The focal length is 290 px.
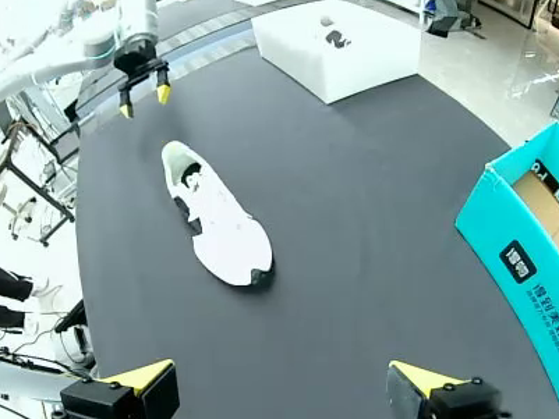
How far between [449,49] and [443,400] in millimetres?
3206

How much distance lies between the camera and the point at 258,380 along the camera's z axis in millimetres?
361

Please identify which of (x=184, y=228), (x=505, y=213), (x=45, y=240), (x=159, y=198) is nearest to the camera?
(x=505, y=213)

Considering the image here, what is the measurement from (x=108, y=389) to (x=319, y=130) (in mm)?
606

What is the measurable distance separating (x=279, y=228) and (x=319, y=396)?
27.5 cm

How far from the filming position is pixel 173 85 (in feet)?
2.867

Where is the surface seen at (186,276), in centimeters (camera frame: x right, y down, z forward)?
(-16.1, 11.1, 47.5)

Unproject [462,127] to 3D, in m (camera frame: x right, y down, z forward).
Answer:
(0.413, -0.208, 0.564)

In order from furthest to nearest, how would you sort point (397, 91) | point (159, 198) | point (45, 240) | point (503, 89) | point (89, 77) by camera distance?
point (503, 89), point (45, 240), point (89, 77), point (397, 91), point (159, 198)

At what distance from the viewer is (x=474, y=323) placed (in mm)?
345

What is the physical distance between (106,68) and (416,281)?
166.8cm

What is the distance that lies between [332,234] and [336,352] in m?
0.189

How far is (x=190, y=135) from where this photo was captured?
0.689 m

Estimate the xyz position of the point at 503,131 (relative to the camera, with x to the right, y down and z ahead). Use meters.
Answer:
(1.562, -0.636, 1.579)

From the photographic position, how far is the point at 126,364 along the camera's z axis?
0.404m

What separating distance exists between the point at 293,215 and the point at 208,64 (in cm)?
71.0

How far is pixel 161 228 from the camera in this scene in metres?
0.544

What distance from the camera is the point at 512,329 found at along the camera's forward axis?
324 mm

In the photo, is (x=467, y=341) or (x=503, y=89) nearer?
(x=467, y=341)

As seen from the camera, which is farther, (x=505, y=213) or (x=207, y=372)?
(x=207, y=372)

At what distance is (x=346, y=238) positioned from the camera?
0.461 m

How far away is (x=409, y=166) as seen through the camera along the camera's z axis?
0.521 meters

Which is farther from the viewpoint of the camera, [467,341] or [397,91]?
[397,91]
